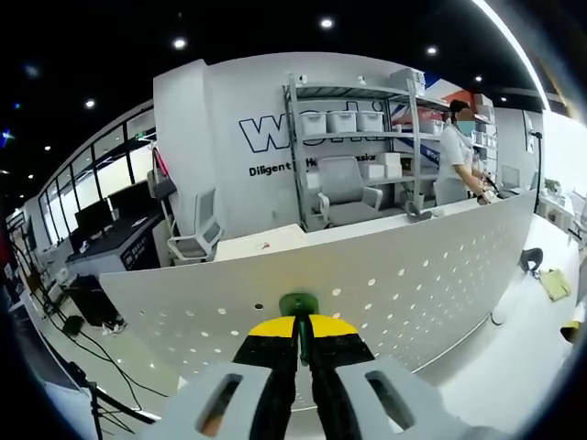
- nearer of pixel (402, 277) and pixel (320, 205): pixel (402, 277)
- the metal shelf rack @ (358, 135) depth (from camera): 181.5cm
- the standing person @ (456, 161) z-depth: 101.8cm
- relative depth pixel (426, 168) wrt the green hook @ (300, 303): 246.9cm
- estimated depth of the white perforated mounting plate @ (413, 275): 12.9cm
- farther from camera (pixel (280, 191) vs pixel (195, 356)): pixel (280, 191)
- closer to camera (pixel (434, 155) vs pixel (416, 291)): pixel (416, 291)
